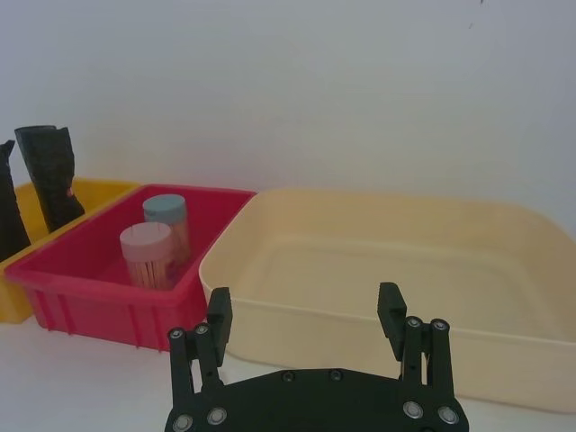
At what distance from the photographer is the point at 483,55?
380 millimetres

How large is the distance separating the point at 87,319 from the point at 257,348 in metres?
0.164

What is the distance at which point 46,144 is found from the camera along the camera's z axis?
418 mm

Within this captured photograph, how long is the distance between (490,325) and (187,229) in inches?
13.84

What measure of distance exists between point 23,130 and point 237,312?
357 millimetres

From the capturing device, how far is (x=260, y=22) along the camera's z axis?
42.3 cm

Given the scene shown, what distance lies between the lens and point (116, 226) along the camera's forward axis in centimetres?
45.1

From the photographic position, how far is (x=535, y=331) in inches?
13.38

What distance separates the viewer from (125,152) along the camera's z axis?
0.567 meters

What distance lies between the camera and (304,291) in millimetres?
406

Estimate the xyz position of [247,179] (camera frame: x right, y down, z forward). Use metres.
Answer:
(-0.058, -0.055, 0.535)

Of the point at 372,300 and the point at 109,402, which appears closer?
the point at 109,402

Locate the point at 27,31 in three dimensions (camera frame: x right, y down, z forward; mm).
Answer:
(-374, -267, 509)

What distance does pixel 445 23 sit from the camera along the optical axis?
371 mm

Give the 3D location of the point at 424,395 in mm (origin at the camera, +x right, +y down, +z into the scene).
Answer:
(42, 54, 106)

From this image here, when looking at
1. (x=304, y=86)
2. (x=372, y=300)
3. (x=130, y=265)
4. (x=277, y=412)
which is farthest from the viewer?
(x=304, y=86)

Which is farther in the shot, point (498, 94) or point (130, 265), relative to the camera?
point (498, 94)

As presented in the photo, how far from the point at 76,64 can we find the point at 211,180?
25.6 cm

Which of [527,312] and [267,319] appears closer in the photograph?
[267,319]

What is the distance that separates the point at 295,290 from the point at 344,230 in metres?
0.119

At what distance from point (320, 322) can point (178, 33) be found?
1.330 feet

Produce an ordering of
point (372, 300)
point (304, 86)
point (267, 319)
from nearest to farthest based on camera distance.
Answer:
point (267, 319) < point (372, 300) < point (304, 86)

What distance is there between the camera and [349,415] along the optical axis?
4.00 inches
